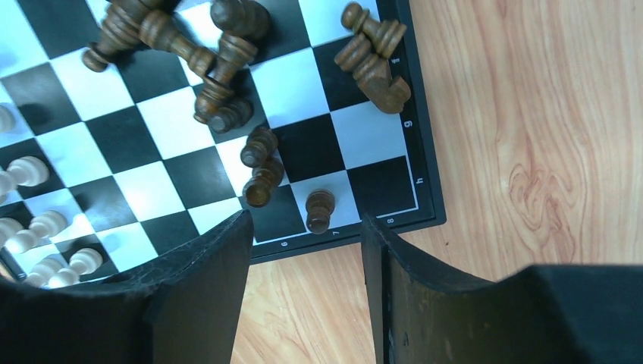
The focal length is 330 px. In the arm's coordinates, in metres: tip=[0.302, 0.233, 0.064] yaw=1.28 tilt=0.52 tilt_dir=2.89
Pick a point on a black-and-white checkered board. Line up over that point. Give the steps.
Black-and-white checkered board: at (150, 176)
Going straight down, the gripper lands at: (308, 196)
Offset right in the picture ≈ -0.089 m
Offset up in the picture ≈ 0.009 m
Picture right, in the arm's axes = (cos(yaw), sin(yaw)) = (cos(1.28), sin(1.28)) = (0.287, 0.958)
Picture up, in the arm's axes = (-sin(yaw), cos(yaw)) = (-0.958, 0.287)
Move = offset right × picture right + offset up × picture up = -0.089 × (0.287, 0.958) + 0.009 × (-0.958, 0.287) = (-0.034, -0.083) m
Goal = tip + move = (0.302, 0.233) + (-0.034, -0.083) = (0.268, 0.150) m
Length of the move = √((-0.034)² + (-0.083)²) = 0.090 m
Already lined up (within 0.02 m)? 0.090 ≥ 0.02, so no
